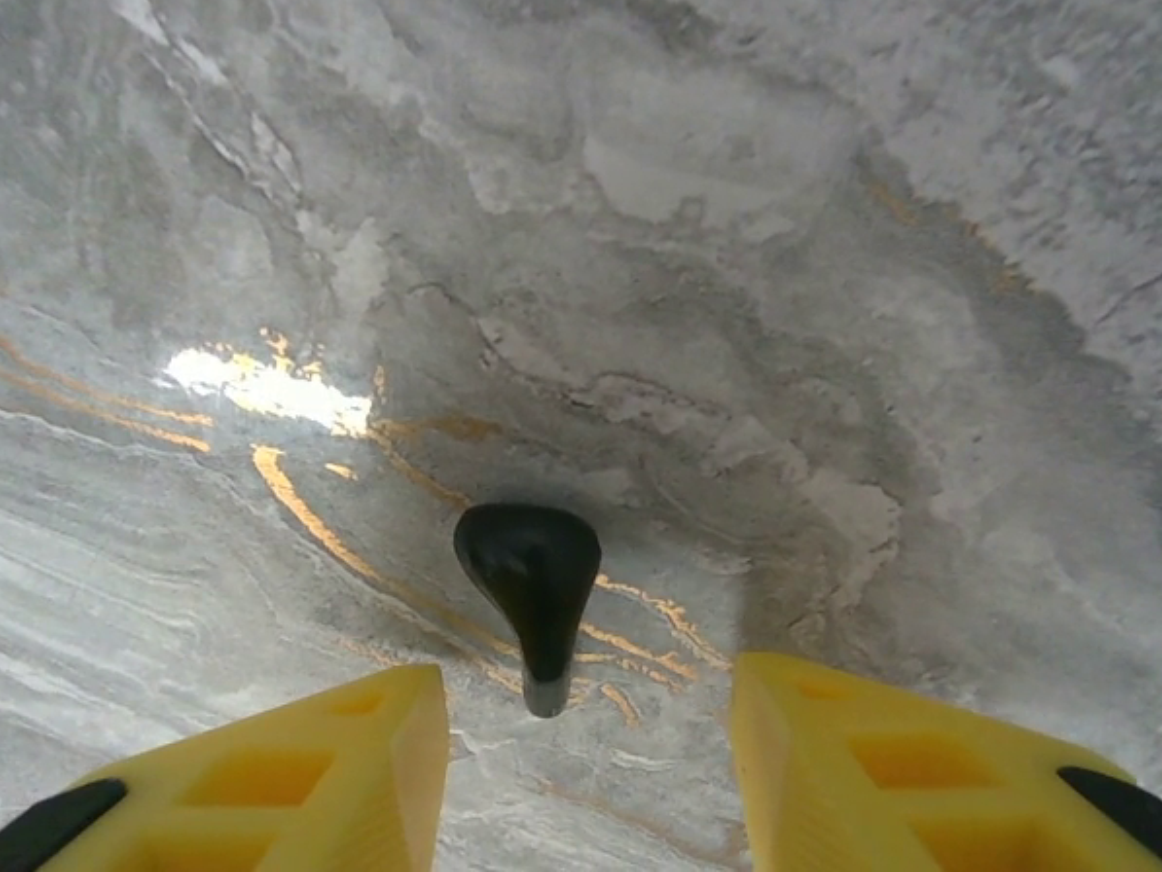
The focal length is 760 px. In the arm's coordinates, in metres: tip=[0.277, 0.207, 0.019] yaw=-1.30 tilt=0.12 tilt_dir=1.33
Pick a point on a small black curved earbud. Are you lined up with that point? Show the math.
Small black curved earbud: pixel (530, 555)
Where the gripper would land: (592, 661)
Error right in the image ≈ -0.006 m
Error up in the image ≈ 0.022 m
Image right, in the arm's axes = (cos(yaw), sin(yaw)) = (cos(-1.30), sin(-1.30)) = (0.267, -0.964)
Image up, in the arm's axes = (-sin(yaw), cos(yaw)) = (0.964, 0.267)
Move = error right × image right + error up × image up = -0.006 × (0.267, -0.964) + 0.022 × (0.964, 0.267) = (0.020, 0.012) m
Goal = tip + move = (0.277, 0.207) + (0.020, 0.012) = (0.297, 0.219) m
Distance to move = √(0.020² + 0.012²) = 0.023 m
Lined up (within 0.02 m)? 0.023 ≥ 0.02, so no
